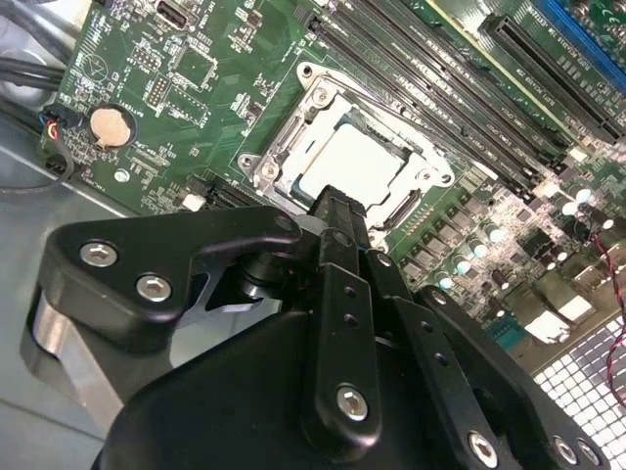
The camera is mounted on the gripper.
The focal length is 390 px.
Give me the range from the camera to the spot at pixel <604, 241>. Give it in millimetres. Approximately 224 mm.
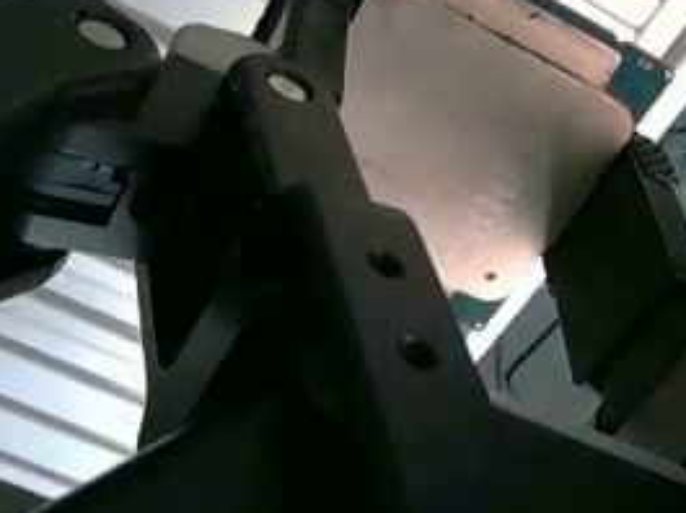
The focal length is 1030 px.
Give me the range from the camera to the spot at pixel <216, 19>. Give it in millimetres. Approximately 416 mm.
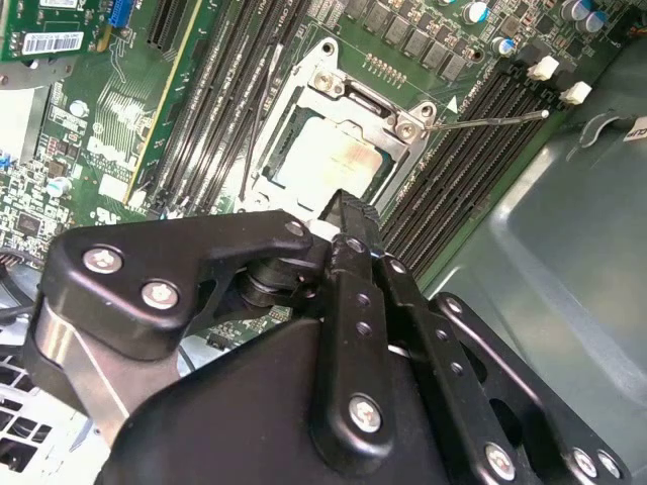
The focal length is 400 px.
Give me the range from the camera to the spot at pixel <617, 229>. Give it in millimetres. Approximately 151 mm.
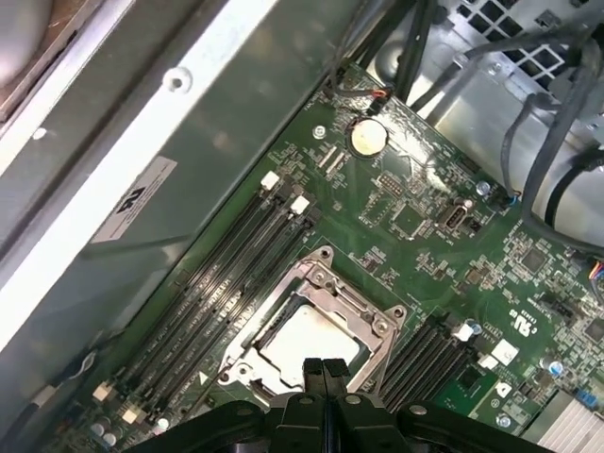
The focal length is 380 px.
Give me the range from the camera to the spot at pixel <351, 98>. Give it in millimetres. Approximately 217 mm.
